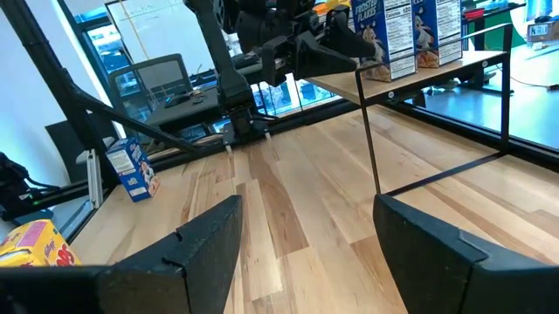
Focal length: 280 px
In this picture, how far from the camera is the spot at (x=418, y=55)? Tell me briefly. About 38.5 centimeters from the camera.
What distance separates the spot at (x=37, y=23) from the camera? Answer in a sentence. The depth is 59.6 centimeters.
Looking at this photo, is the spot at (x=17, y=80) or the spot at (x=390, y=116) farther from where the picture was taken? Tell me briefly. Probably the spot at (x=17, y=80).
Report the depth value at the spot at (x=100, y=170). Answer in a sentence. I'd estimate 70.7 centimeters.
